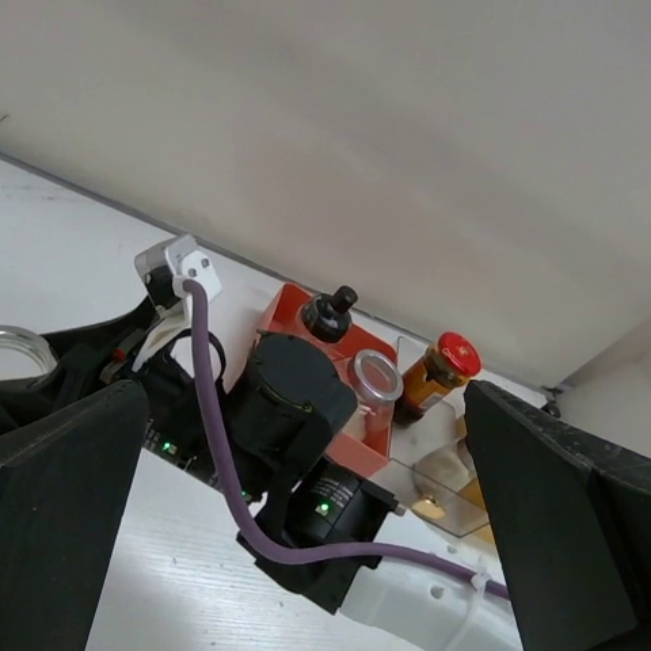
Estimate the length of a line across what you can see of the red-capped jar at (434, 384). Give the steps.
Real size ≈ 5.4 cm
Edges: (414, 365), (445, 395)
Size in the image = sqrt((445 - 414)^2 + (395 - 365)^2) = 43 px
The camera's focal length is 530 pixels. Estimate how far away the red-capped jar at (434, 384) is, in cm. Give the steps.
Depth = focal length * real size / size in the image = 530 * 5.4 / 43 = 66.6 cm
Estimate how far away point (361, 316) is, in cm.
84.7
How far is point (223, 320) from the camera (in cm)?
65.8
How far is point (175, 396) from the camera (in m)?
0.318
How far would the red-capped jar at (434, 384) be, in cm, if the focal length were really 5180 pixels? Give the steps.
Depth = focal length * real size / size in the image = 5180 * 5.4 / 43 = 650.5 cm
